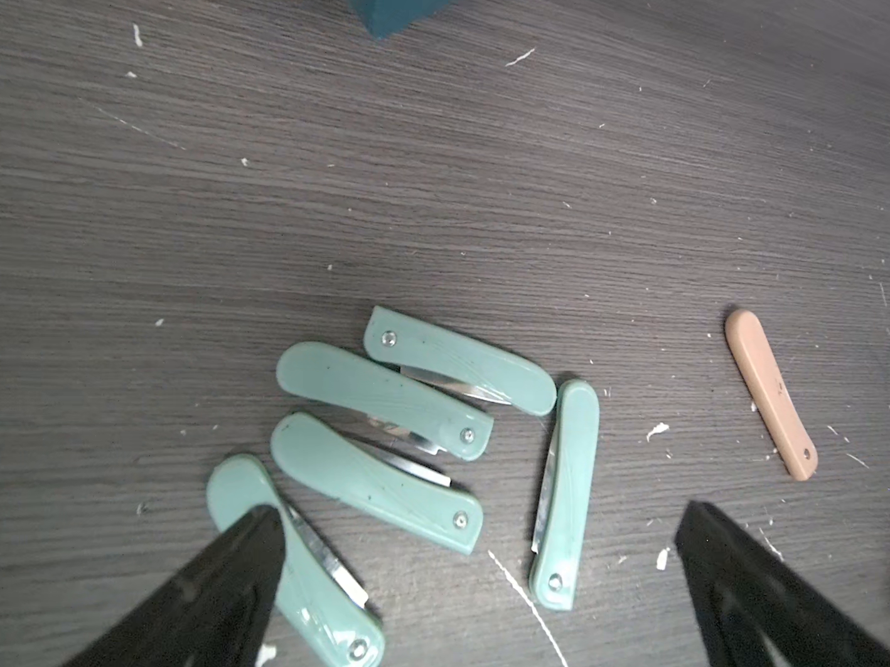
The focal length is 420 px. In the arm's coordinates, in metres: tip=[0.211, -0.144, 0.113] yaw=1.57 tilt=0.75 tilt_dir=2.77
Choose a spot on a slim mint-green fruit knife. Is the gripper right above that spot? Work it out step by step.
Slim mint-green fruit knife: pixel (339, 466)
Going straight down, the gripper lands at: (403, 465)
Gap right in the image: about -0.026 m
Gap up in the image: about 0.001 m
Image right, in the arm's axes = (cos(yaw), sin(yaw)) = (cos(1.57), sin(1.57)) = (0.001, 1.000)
Image up, in the arm's axes = (-sin(yaw), cos(yaw)) = (-1.000, 0.001)
Move = gap right * image right + gap up * image up = -0.026 * (0.001, 1.000) + 0.001 * (-1.000, 0.001) = (-0.001, -0.026) m
Goal = tip + move = (0.211, -0.144) + (-0.001, -0.026) = (0.210, -0.170) m
Distance to move = sqrt((-0.001)^2 + (-0.026)^2) = 0.026 m
Lined up (within 0.02 m)? 0.026 >= 0.02, so no
